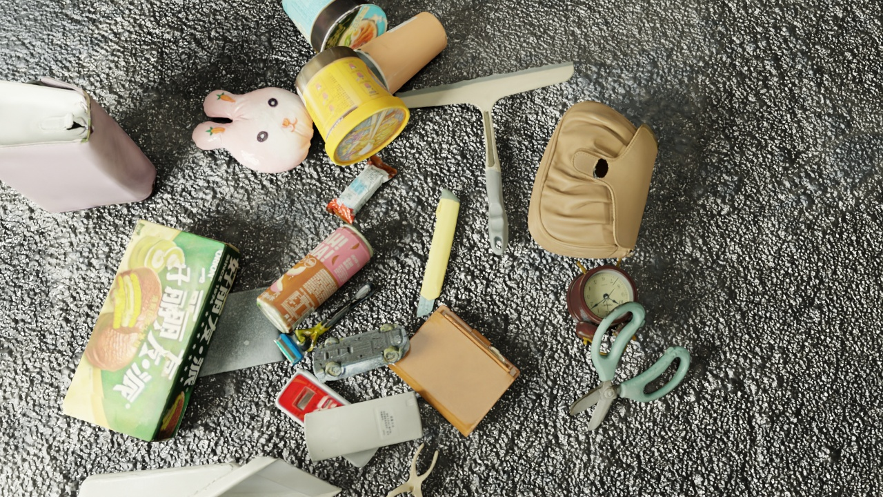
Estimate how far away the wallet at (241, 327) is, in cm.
78.5
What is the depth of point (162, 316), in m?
0.716
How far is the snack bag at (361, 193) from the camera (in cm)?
84.1
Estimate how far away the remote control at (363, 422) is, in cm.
74.2
